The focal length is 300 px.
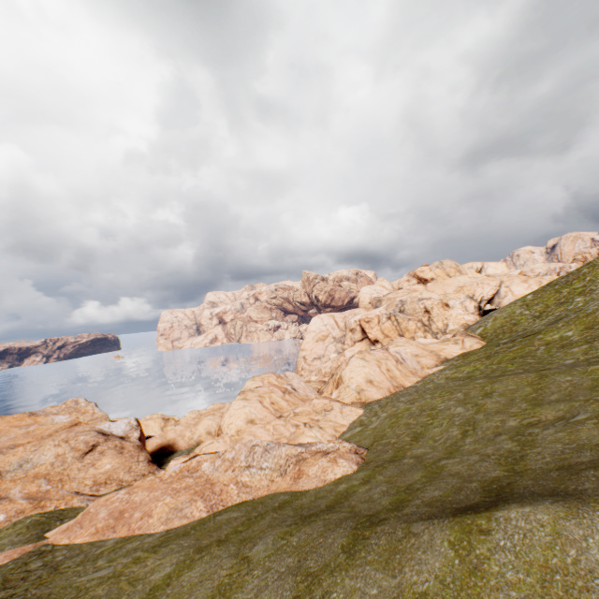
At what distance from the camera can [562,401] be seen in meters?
16.4

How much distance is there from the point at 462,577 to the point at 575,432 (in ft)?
33.9

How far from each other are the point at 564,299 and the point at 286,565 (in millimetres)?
66909

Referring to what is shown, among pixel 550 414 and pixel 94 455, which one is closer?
pixel 550 414

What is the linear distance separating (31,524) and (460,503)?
2596 centimetres

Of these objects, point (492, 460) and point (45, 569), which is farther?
point (45, 569)

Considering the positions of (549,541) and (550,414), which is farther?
(550,414)

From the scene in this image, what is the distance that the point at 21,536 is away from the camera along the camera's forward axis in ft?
58.2

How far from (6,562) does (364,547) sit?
18798 mm

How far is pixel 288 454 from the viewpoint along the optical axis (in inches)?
746

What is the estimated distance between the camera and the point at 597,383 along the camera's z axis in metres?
17.3

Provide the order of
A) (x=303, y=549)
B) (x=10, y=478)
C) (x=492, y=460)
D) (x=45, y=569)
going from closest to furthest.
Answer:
1. (x=303, y=549)
2. (x=492, y=460)
3. (x=45, y=569)
4. (x=10, y=478)

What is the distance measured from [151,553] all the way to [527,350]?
38.6 metres

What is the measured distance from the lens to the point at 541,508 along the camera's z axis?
6395 millimetres

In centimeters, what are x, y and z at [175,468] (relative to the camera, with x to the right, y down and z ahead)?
(-831, 1132, 2006)

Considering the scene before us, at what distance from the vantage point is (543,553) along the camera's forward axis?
5586 mm

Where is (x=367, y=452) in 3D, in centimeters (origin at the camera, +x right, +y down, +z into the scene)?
(453, 1021, 1998)

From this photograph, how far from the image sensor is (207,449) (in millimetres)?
24953

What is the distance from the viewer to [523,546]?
19.1 feet

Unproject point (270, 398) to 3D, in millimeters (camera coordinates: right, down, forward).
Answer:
(-3491, 11694, 35469)

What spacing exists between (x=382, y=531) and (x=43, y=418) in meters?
50.7

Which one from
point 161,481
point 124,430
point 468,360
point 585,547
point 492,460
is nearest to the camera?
point 585,547

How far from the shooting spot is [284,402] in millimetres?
35656
